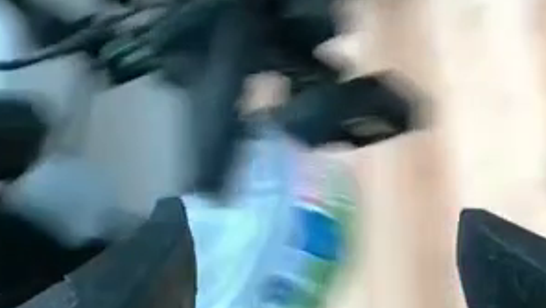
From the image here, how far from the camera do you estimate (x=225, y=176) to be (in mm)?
229

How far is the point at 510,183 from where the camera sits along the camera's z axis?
51.2 cm

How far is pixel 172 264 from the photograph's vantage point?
8.7cm

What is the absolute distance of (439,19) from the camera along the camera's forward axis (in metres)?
0.628

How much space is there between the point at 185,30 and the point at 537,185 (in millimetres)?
364

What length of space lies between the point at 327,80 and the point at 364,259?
1.042 feet

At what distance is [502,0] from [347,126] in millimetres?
396

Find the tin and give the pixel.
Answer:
[272, 251]

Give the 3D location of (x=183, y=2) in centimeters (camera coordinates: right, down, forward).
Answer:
(-3.8, -6.5, 25.5)

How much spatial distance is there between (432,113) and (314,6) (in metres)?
0.347

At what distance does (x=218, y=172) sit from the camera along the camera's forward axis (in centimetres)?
22.9

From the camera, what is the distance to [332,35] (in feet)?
0.918

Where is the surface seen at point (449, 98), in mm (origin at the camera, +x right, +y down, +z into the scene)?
(173, -55, 583)

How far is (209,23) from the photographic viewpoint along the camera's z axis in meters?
0.248

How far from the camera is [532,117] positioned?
1.715 feet
